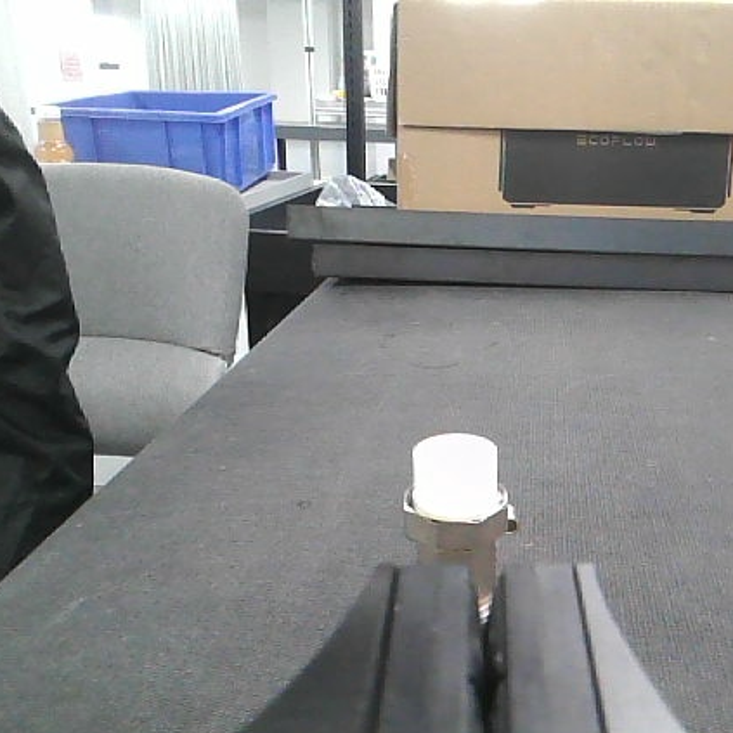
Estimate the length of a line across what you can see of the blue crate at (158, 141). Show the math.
Physical span ≈ 41.9 cm
Opposite edges: (66, 141), (276, 141)
Apparent span = 276 - 66 = 210 px
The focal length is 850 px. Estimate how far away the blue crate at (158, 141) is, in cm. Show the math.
Depth = focal length * physical span / apparent span = 850 * 41.9 / 210 = 169.6 cm
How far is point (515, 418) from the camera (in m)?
0.575
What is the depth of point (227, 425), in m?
0.565
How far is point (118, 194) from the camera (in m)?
1.232
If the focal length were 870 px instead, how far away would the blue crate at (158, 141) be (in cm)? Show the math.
Depth = focal length * physical span / apparent span = 870 * 41.9 / 210 = 173.6 cm
